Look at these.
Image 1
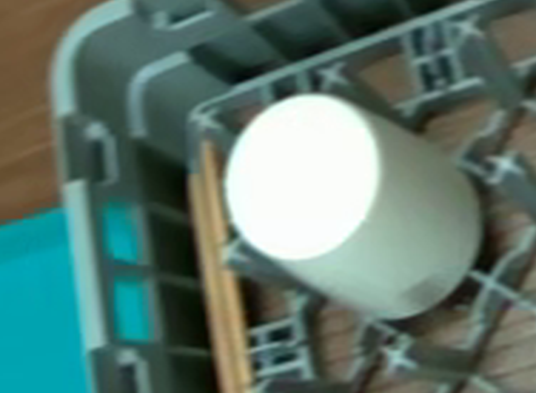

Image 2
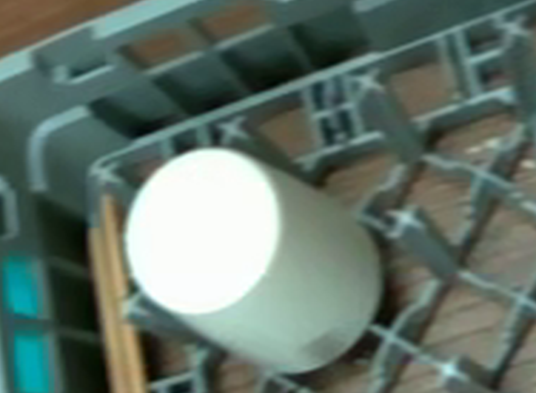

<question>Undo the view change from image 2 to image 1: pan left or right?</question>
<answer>right</answer>
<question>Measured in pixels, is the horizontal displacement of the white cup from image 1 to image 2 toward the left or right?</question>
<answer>left</answer>
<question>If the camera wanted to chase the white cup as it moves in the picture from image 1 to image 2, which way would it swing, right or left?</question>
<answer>left</answer>
